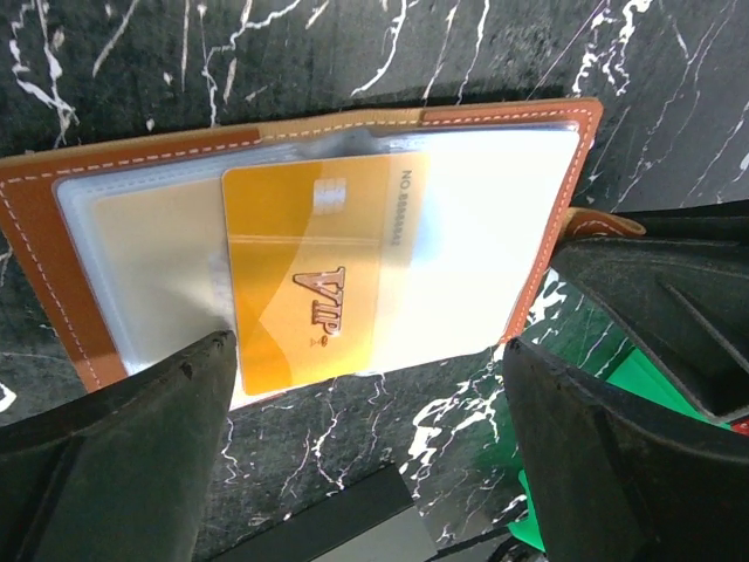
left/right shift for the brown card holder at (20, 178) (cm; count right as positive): -7
